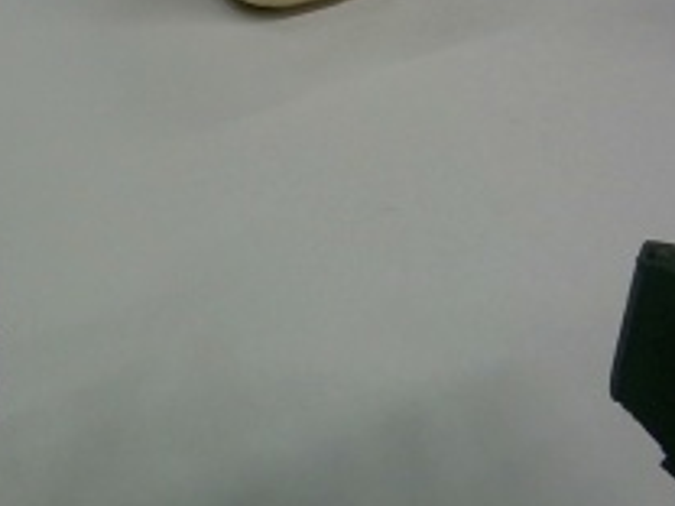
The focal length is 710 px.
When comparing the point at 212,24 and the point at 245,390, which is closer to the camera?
the point at 245,390

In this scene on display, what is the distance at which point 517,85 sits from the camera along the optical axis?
265 mm

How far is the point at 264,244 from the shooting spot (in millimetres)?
206

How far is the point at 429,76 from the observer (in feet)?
0.873

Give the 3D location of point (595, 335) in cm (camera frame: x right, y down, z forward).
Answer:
(6.6, 2.1, 19.4)

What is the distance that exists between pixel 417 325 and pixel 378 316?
1.0 cm

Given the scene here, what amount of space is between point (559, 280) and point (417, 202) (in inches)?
1.83

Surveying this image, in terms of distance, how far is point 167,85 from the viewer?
254 millimetres

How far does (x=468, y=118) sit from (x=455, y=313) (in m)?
0.085

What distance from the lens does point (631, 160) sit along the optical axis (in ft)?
0.793

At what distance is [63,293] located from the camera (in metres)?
0.189

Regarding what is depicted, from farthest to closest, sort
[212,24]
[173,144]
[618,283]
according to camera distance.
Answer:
[212,24]
[173,144]
[618,283]

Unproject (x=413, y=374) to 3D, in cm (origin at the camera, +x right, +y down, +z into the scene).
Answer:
(1.9, 3.1, 18.2)

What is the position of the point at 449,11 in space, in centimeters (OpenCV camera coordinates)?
(4.5, -9.9, 29.6)

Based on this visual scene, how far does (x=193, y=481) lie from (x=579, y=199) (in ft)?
0.473

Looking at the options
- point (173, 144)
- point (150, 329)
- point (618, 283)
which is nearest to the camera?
point (150, 329)

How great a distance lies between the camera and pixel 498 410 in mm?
177

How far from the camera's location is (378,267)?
0.669 ft

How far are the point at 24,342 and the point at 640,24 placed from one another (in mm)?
260

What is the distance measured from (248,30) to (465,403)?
0.175m

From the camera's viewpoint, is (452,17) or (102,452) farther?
(452,17)

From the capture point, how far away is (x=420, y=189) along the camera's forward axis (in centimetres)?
22.6

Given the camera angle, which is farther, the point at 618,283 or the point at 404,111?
the point at 404,111
